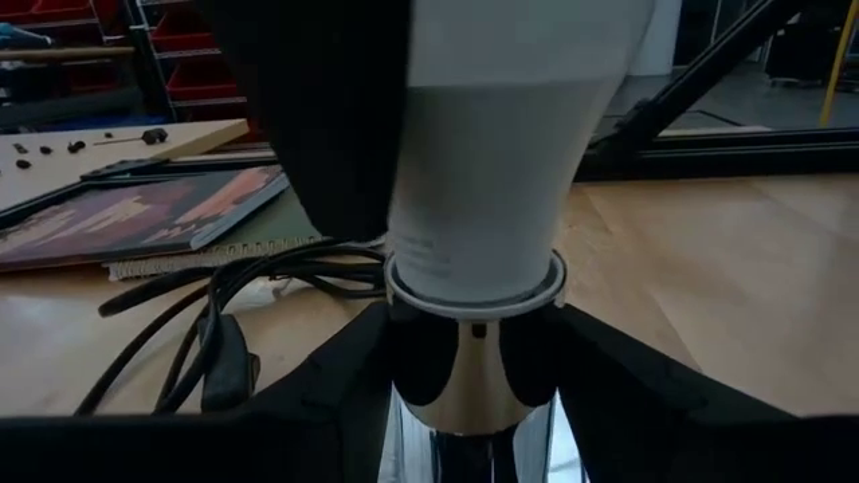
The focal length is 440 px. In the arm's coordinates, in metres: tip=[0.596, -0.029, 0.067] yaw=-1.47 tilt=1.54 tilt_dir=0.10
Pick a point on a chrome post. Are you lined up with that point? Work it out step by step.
Chrome post: pixel (470, 391)
Where the gripper would land if lowered vertically: below the image
Gap right in the image ~ -0.002 m
Gap up in the image ~ -0.024 m, after correcting for the viewing angle (in raw pixels, the point is above the landing spot)
Image right, in the arm's axes = (cos(yaw), sin(yaw)) = (cos(-1.47), sin(-1.47)) = (0.101, -0.995)
Image up, in the arm's axes = (-sin(yaw), cos(yaw)) = (0.995, 0.101)
Move = gap right * image right + gap up * image up = -0.002 * (0.101, -0.995) + (-0.024) * (0.995, 0.101) = (-0.024, 0.000) m
New position = tip + move = (0.596, -0.029) + (-0.024, 0.000) = (0.572, -0.029) m
Length of the move = sqrt((-0.024)**2 + 0.000**2) = 0.024 m
Lined up (within 0.02 m)? 0.024 >= 0.02, so no
